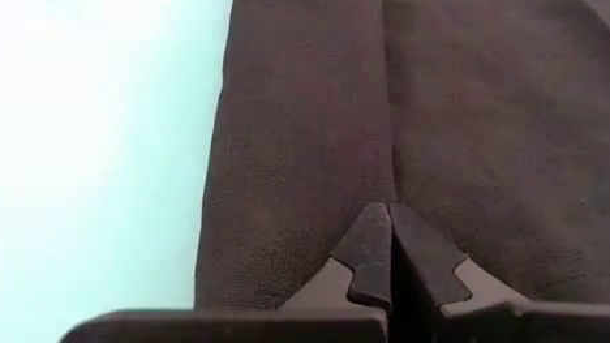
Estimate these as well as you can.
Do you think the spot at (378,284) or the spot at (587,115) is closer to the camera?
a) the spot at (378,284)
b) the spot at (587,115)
a) the spot at (378,284)

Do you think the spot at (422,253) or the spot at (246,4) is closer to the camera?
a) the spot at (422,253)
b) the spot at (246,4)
a) the spot at (422,253)

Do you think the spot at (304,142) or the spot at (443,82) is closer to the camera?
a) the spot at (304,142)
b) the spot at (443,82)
a) the spot at (304,142)

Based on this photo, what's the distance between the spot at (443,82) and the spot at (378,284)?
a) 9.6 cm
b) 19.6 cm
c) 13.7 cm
c) 13.7 cm

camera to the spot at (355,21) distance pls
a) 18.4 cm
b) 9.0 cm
a) 18.4 cm

